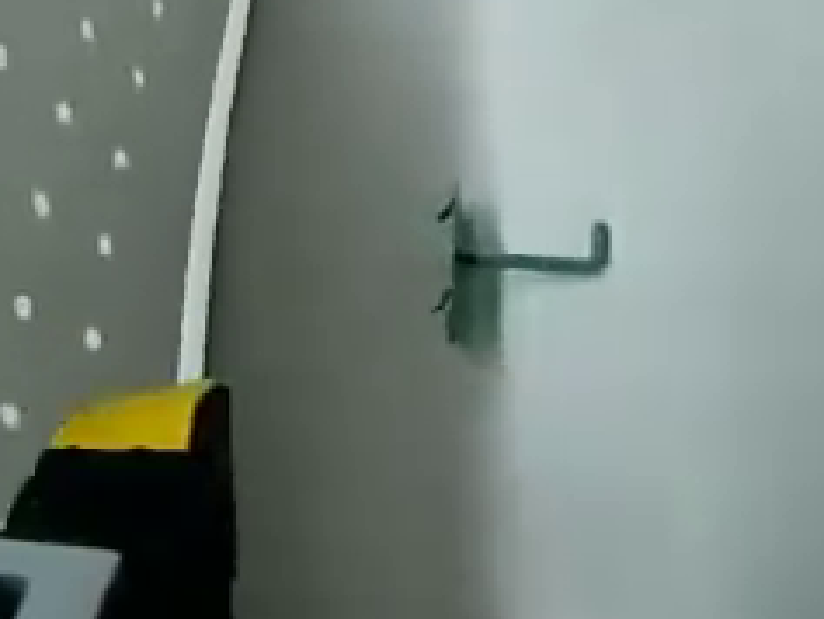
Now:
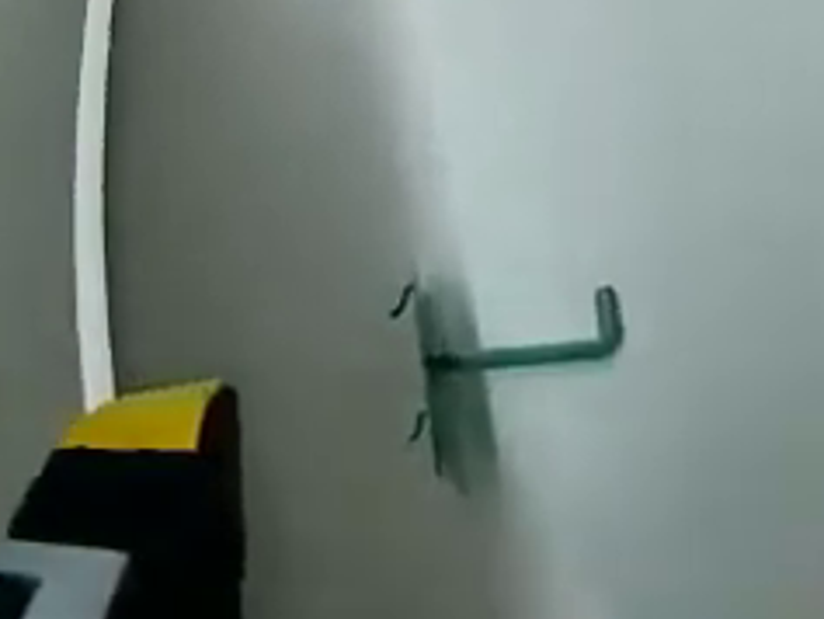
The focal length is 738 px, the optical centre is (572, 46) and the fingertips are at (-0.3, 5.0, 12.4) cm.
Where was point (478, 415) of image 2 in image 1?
[491, 299]
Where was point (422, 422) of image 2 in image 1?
[446, 297]
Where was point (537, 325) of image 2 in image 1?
[547, 242]
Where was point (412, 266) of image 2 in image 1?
[456, 181]
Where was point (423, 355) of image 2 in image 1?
[455, 251]
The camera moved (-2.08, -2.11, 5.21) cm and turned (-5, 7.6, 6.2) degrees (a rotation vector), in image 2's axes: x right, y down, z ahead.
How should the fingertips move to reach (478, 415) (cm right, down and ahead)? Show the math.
Match in image 1: (491, 299)
Lens distortion: too large to triangulate
Estimated depth ≈ 13.9 cm
Right of the camera ≈ -2.0 cm
Down from the camera ≈ 7.7 cm
Offset = (right, down, depth) − fingertips = (-2.0, 7.7, 13.9) − (-0.3, 5.0, 12.4) = (-1.7, 2.7, 1.5) cm
Between the fingers? no
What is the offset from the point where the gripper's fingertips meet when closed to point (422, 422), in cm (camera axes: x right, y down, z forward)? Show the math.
Match in image 1: (446, 297)
Lens distortion: too large to triangulate
Estimated depth ≈ 13.2 cm
Right of the camera ≈ -3.0 cm
Down from the camera ≈ 7.5 cm
Offset = (right, down, depth) − fingertips = (-3.0, 7.5, 13.2) − (-0.3, 5.0, 12.4) = (-2.7, 2.5, 0.8) cm
Between the fingers? no
